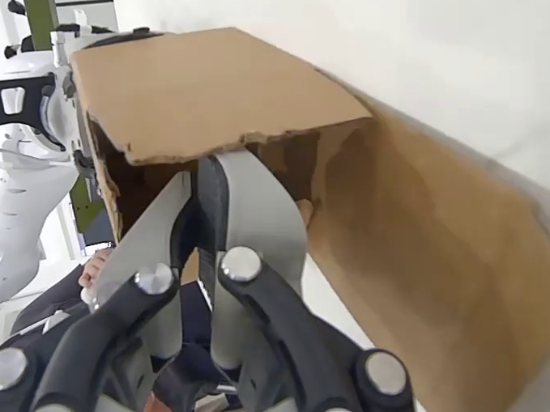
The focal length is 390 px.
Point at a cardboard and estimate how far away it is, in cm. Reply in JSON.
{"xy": [441, 261], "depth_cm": 9.0}
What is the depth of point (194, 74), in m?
0.14
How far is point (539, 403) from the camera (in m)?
0.07
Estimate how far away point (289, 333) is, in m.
0.07
